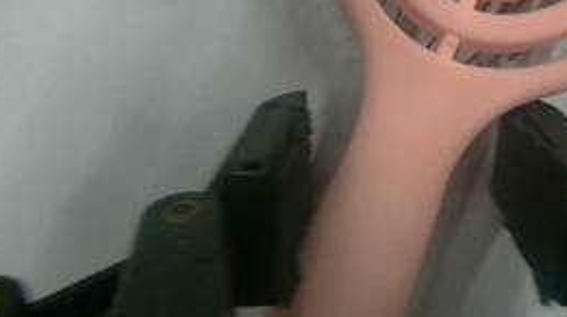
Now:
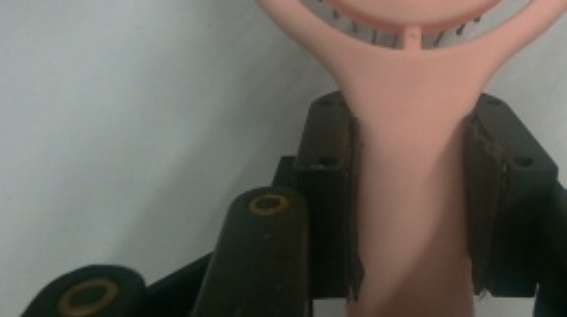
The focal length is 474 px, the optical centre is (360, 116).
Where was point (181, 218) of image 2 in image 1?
hidden
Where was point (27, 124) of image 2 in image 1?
out of view
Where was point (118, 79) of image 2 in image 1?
out of view
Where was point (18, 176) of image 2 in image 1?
out of view
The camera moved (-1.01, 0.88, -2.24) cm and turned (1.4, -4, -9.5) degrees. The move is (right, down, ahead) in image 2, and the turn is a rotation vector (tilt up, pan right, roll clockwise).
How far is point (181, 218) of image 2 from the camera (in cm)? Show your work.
In image 1: hidden, so can't triangulate
Estimated depth ≈ 13.2 cm
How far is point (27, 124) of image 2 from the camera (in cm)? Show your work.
In image 1: out of view, so can't triangulate
Estimated depth ≈ 14.0 cm
